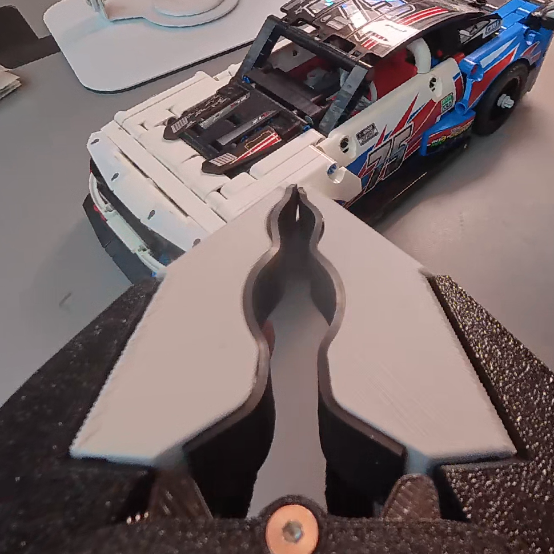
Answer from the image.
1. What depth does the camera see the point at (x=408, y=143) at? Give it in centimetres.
~23.0 centimetres.
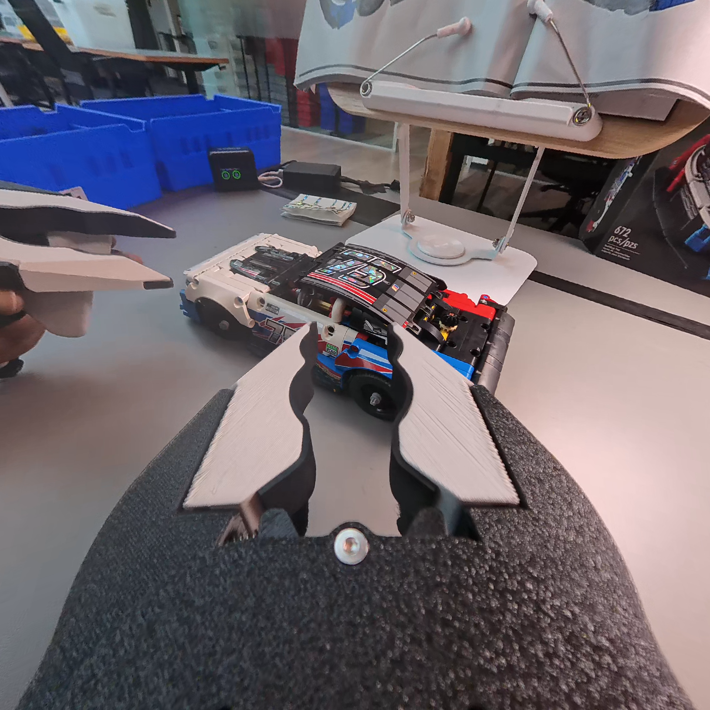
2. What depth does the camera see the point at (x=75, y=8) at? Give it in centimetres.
~274.4 centimetres.
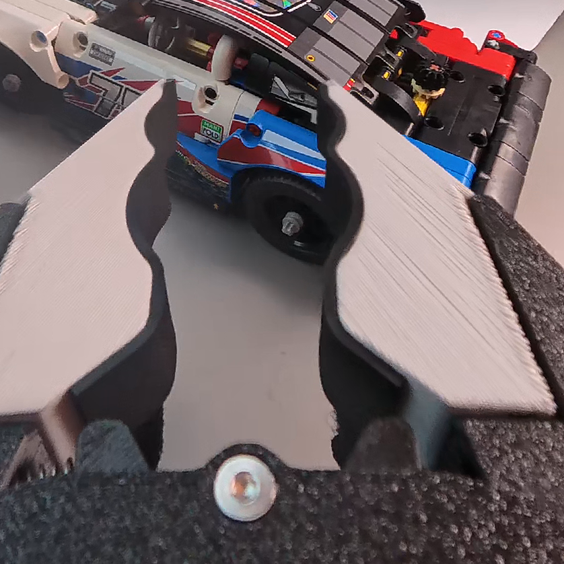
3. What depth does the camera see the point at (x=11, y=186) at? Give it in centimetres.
~22.7 centimetres.
